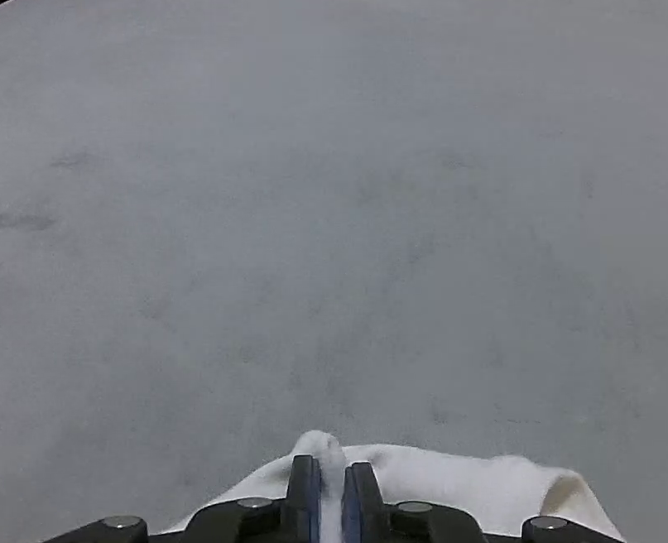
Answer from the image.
Input: Estimate the true distance between pixel 644,59 and pixel 285,286.
Output: About 44.1 centimeters.
Input: Let me check the distance from pixel 158,204 to pixel 422,93.
Output: About 18.7 centimeters.
Input: Pixel 616,324 and pixel 422,93: which of them is farther from the lens?
Output: Pixel 422,93.
Input: At what distance from the camera does pixel 232,489 appear?
Output: About 15.1 centimeters.
Input: From the viewpoint of this shot, is pixel 285,286 under 40 centimeters away?
Output: Yes.
Input: Give me the range from the camera to pixel 158,204.
Output: About 26.2 centimeters.
